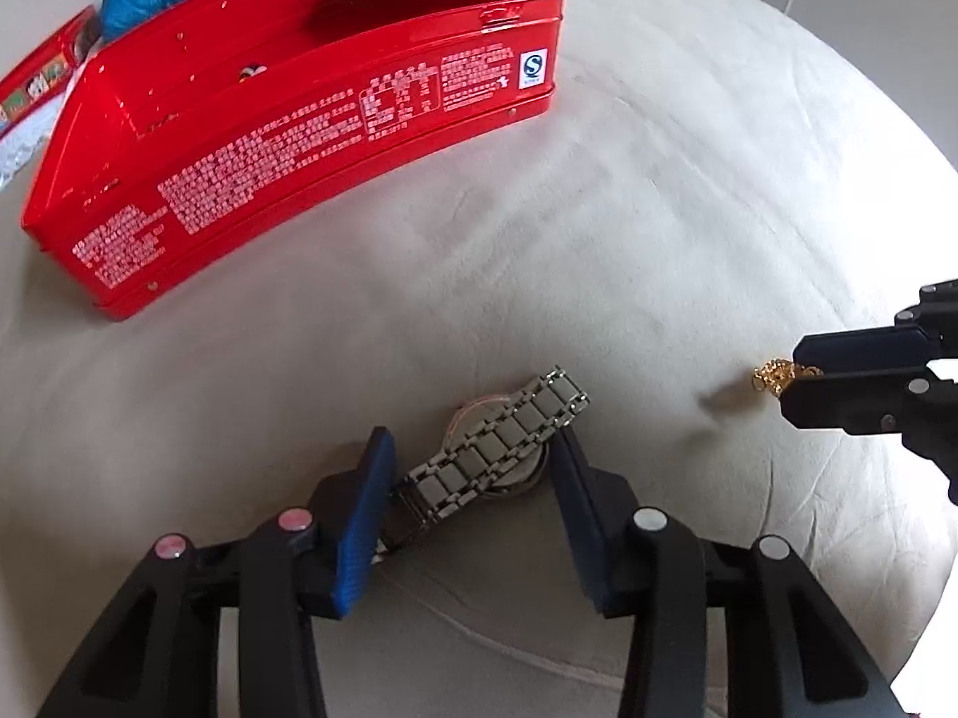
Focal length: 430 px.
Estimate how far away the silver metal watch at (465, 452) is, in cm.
12.7
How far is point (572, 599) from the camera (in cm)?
10.5
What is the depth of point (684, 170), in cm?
18.4
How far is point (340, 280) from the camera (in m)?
0.15
